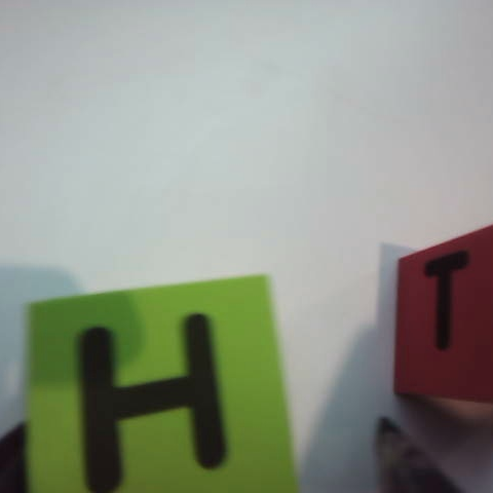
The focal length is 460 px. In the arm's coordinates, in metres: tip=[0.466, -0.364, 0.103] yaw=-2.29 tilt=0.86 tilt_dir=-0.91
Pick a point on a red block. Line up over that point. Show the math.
Red block: pixel (485, 334)
Going straight down, the gripper lands at: (207, 434)
Offset right in the picture ≈ 0.078 m
Offset up in the picture ≈ 0.026 m
Picture right, in the arm's axes = (cos(yaw), sin(yaw)) = (cos(-2.29), sin(-2.29)) = (-0.659, -0.752)
Picture up, in the arm's axes = (-sin(yaw), cos(yaw)) = (0.752, -0.659)
Move = offset right × picture right + offset up × picture up = 0.078 × (-0.659, -0.752) + 0.026 × (0.752, -0.659) = (-0.032, -0.076) m
New position = tip + move = (0.466, -0.364) + (-0.032, -0.076) = (0.434, -0.440) m
Distance to move = √((-0.032)² + (-0.076)²) = 0.082 m
Lined up to begin with (within 0.02 m)? 0.082 ≥ 0.02, so no
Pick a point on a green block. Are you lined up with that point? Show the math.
Green block: pixel (163, 339)
Going straight down, the gripper lands at: (207, 434)
Offset right in the picture ≈ -0.011 m
Offset up in the picture ≈ 0.018 m
Picture right, in the arm's axes = (cos(yaw), sin(yaw)) = (cos(-2.29), sin(-2.29)) = (-0.659, -0.752)
Picture up, in the arm's axes = (-sin(yaw), cos(yaw)) = (0.752, -0.659)
Move = offset right × picture right + offset up × picture up = -0.011 × (-0.659, -0.752) + 0.018 × (0.752, -0.659) = (0.021, -0.004) m
New position = tip + move = (0.466, -0.364) + (0.021, -0.004) = (0.487, -0.368) m
Distance to move = √(0.021² + (-0.004)²) = 0.021 m
Lined up (within 0.02 m)? 0.021 ≥ 0.02, so no
